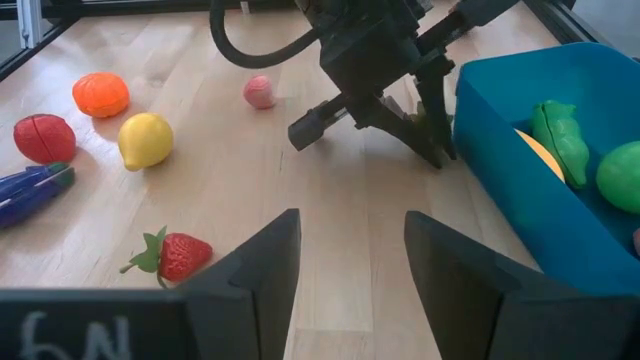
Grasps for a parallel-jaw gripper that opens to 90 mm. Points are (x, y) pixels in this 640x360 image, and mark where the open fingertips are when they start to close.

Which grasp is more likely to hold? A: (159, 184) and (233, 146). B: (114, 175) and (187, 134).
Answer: B

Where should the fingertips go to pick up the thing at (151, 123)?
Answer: [[115, 172], [188, 135]]

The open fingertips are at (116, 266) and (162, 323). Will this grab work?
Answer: No

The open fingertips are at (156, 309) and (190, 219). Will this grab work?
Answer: Yes

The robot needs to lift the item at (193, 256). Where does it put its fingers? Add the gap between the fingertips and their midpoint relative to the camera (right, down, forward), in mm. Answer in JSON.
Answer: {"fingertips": [[160, 299], [193, 229]], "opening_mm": 53, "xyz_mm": [-98, 58, 226]}

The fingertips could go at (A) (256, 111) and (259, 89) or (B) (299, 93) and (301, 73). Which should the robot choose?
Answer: A

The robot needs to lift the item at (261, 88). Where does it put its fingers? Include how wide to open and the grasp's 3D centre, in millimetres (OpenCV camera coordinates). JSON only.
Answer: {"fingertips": [[245, 114], [276, 86]], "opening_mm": 55, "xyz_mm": [-61, -84, 346]}

